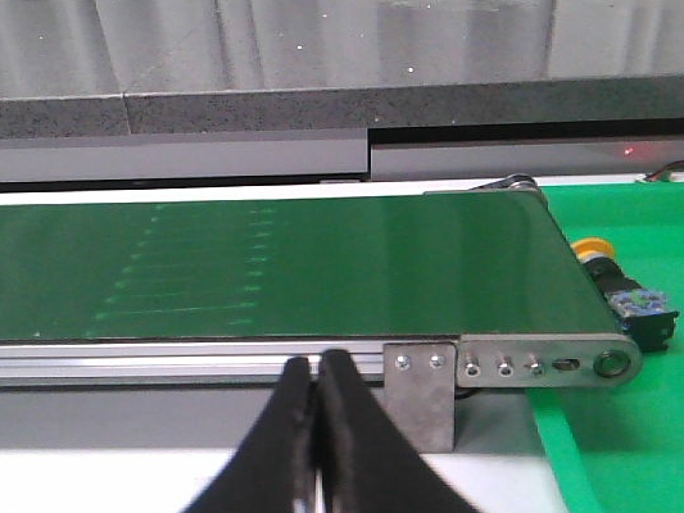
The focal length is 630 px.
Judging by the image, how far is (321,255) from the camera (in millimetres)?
361

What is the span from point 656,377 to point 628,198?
0.185 m

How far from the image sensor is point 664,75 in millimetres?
549

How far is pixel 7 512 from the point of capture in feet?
0.996

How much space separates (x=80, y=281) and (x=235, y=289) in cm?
8.8

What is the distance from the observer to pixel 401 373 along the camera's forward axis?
11.93 inches

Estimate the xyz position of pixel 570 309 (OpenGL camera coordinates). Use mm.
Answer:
(109, -25, -310)

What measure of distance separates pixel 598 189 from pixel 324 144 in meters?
0.240

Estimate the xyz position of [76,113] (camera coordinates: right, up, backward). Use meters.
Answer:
(-0.243, 0.131, -0.566)

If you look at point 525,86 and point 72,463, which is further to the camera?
point 525,86

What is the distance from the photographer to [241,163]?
0.609 metres

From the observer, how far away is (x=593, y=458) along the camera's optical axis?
0.320 m

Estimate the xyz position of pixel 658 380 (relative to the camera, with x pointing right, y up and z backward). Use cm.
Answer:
(17.5, -6.8, -36.5)

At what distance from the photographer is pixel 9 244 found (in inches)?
15.01

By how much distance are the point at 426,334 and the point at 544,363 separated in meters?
0.054

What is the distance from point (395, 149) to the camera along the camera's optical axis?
23.68 inches

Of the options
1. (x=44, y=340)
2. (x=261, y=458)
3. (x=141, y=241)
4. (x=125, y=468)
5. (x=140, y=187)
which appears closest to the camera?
(x=261, y=458)

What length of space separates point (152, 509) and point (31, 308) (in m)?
0.118

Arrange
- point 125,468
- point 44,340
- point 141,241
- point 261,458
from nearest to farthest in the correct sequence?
1. point 261,458
2. point 44,340
3. point 125,468
4. point 141,241

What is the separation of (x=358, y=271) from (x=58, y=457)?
0.609ft

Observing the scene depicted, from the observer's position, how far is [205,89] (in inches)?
22.33

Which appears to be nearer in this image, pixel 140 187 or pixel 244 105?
pixel 244 105

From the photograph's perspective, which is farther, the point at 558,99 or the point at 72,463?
the point at 558,99
